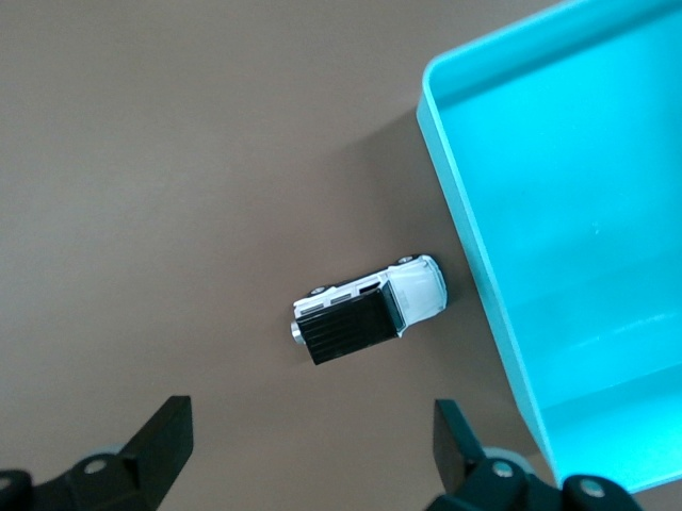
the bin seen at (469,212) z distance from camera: 25.4 centimeters
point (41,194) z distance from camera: 35.3 centimeters
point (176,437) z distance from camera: 13.6 centimeters
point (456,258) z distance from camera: 35.9 centimeters
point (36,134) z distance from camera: 34.3 centimeters
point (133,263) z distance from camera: 36.3 centimeters
